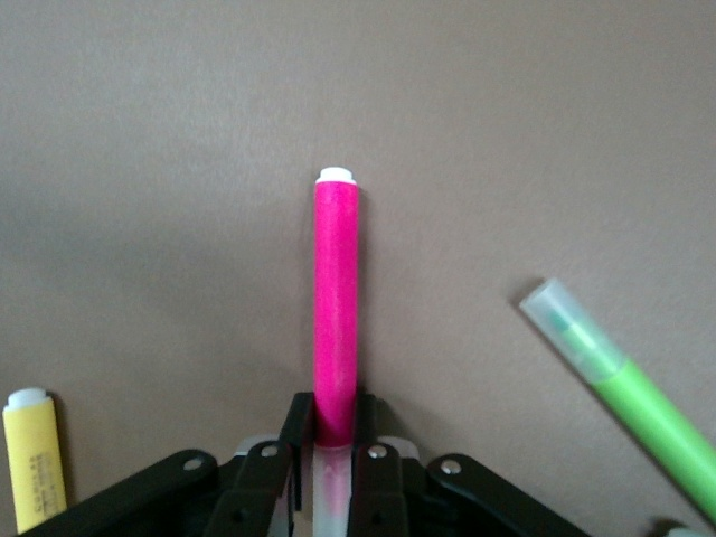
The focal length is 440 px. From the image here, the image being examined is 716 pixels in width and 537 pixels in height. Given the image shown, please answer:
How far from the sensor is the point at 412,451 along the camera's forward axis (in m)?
0.15

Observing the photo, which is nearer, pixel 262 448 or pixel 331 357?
pixel 262 448

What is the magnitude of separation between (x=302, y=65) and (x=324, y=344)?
0.11 m

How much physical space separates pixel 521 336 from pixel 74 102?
204 mm

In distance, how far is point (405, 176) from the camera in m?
0.16

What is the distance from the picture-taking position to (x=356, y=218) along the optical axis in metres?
0.15

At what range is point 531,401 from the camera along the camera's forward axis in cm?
15.1

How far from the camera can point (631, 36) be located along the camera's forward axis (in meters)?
0.15

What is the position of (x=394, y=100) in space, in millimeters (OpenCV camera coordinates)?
(12, -66, 164)

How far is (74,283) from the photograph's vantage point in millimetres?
178

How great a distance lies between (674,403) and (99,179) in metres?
0.23

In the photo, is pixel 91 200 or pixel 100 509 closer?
pixel 100 509

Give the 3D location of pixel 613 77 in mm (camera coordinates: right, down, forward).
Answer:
(90, -70, 153)

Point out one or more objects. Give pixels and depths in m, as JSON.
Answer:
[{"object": "pink marker", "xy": [337, 303], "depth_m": 0.148}]

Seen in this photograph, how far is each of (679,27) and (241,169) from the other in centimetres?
16.7

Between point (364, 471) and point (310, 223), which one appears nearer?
point (364, 471)

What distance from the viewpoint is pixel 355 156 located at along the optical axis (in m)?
0.17

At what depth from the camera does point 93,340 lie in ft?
0.57
